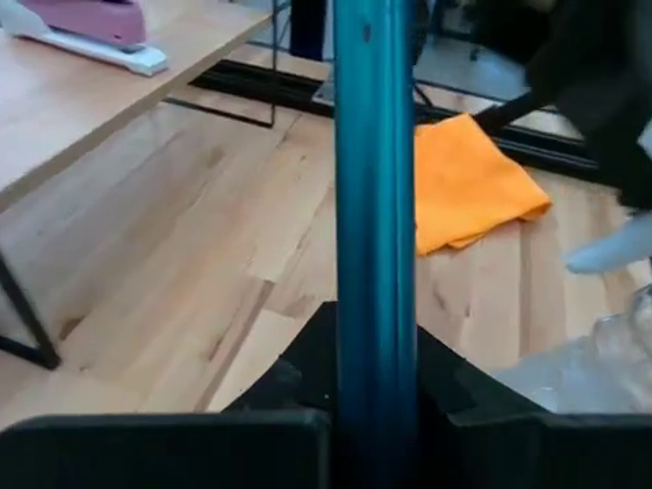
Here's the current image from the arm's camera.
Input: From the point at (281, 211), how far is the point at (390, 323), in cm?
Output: Straight line: 43.8 cm.
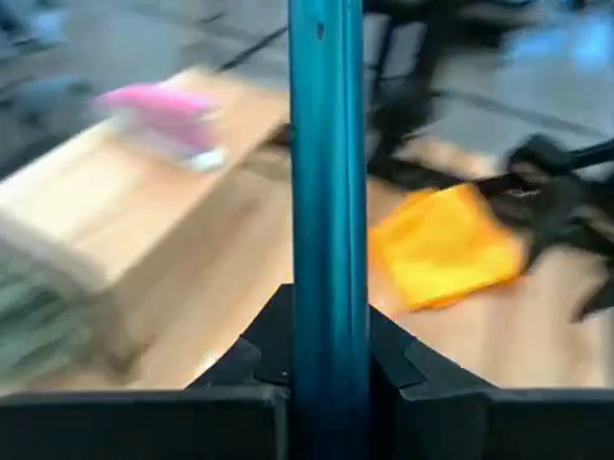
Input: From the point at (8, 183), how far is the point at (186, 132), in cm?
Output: Straight line: 19.3 cm.
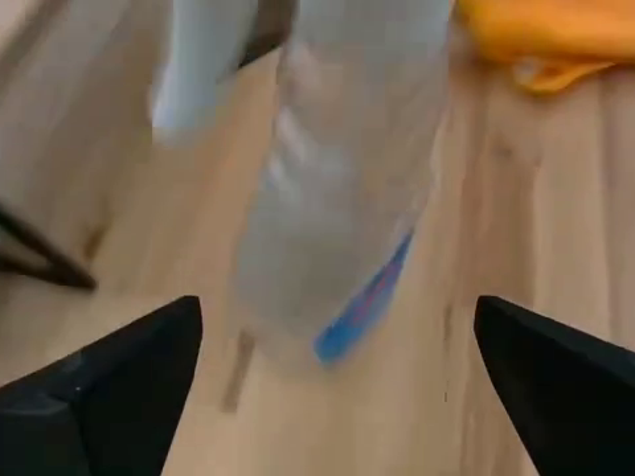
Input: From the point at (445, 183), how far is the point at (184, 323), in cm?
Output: Straight line: 27.9 cm.
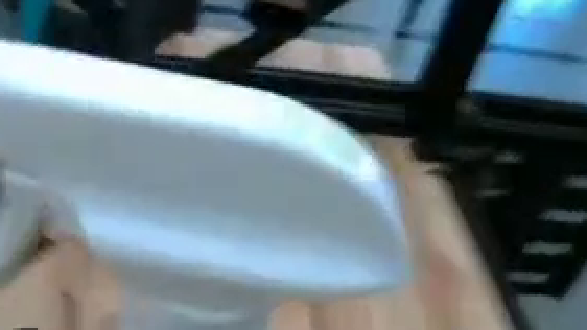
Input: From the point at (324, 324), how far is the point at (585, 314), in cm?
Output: Straight line: 140.5 cm.
